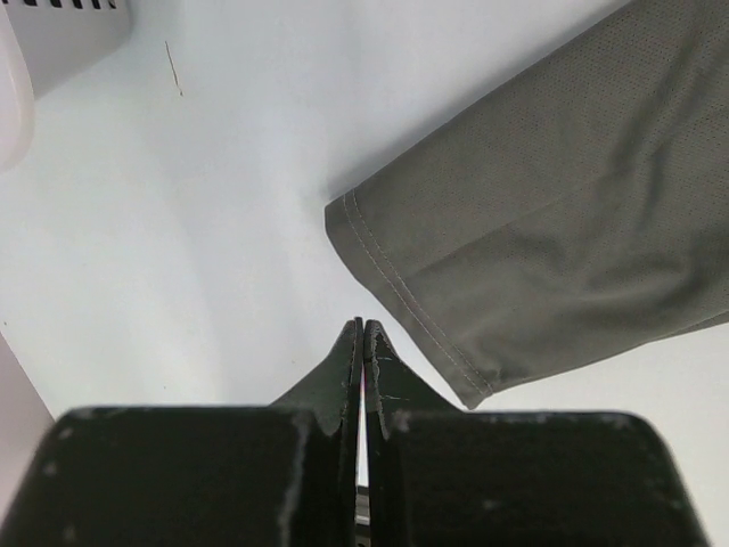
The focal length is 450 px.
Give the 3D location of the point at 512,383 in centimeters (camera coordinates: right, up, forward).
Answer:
(8.4, -6.2, 26.0)

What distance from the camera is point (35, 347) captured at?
1.255 ft

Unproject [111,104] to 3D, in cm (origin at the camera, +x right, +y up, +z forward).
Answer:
(-14.5, 9.7, 24.8)

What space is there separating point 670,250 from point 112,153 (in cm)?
30.6

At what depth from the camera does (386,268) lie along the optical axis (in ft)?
0.73

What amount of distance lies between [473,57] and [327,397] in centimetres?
16.8

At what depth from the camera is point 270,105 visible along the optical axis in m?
0.23

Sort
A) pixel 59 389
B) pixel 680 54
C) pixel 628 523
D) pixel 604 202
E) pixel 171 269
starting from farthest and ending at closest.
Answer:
pixel 59 389 → pixel 171 269 → pixel 604 202 → pixel 680 54 → pixel 628 523

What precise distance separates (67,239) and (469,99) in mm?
283

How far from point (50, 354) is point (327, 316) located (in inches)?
10.69

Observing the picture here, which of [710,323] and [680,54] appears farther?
[710,323]

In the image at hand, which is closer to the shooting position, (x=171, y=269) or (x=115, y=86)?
(x=115, y=86)

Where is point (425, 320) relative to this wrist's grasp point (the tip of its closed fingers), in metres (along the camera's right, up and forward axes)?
(0.032, -0.006, 0.089)

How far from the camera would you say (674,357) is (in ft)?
0.77

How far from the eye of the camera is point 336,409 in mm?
78

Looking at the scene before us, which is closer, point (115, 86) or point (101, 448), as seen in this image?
point (101, 448)

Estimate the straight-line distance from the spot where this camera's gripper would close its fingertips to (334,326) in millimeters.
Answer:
139

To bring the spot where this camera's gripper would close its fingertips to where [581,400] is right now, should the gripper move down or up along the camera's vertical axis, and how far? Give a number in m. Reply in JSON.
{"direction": "down", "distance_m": 0.056}

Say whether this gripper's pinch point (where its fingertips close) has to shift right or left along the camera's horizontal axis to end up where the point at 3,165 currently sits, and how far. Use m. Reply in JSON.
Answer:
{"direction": "left", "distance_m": 0.122}

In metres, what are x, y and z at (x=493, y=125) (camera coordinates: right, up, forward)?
(0.056, 0.067, 0.198)

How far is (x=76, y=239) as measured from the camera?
0.31m

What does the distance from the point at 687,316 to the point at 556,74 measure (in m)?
0.13

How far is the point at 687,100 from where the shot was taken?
175mm

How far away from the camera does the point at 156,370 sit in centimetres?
35.5

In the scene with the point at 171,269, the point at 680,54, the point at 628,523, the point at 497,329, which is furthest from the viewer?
the point at 171,269

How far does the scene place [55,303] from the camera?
346mm

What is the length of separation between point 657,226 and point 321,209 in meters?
0.17
